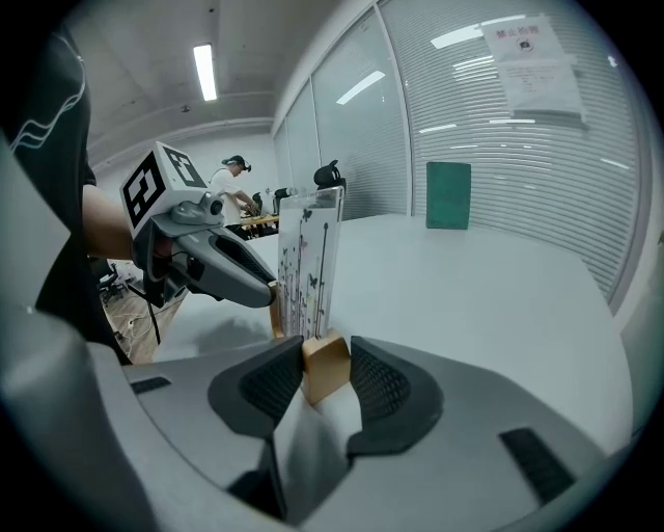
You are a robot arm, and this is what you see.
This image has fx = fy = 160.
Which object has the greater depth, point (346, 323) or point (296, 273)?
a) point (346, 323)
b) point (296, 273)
a
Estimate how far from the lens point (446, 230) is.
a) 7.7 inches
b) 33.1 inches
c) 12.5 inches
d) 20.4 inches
d
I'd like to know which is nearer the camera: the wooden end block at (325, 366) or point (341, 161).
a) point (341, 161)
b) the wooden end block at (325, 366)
b
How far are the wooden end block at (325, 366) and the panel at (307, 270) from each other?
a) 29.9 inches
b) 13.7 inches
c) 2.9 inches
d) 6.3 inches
c
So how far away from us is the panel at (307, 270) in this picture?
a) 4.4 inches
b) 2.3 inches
a
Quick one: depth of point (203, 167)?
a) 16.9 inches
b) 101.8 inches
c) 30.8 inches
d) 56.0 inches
b
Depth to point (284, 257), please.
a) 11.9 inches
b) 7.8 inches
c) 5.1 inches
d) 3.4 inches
c
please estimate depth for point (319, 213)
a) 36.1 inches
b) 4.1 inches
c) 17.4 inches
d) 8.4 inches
b
